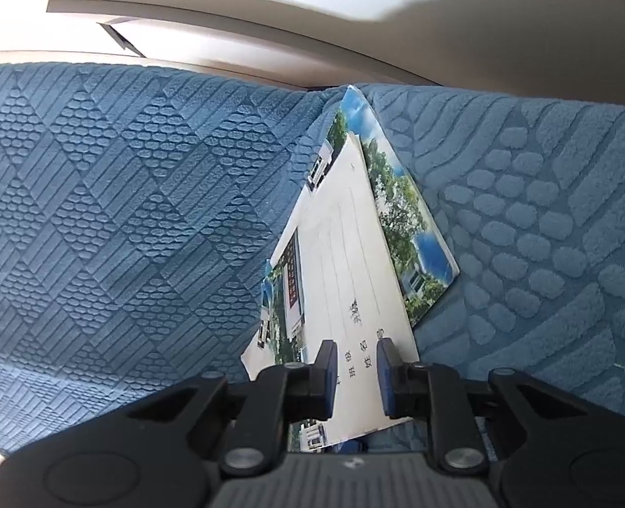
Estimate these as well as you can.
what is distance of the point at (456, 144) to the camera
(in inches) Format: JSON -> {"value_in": 5.6}
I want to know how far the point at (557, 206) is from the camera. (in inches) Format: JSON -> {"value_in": 3.7}
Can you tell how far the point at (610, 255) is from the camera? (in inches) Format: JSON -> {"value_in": 3.0}
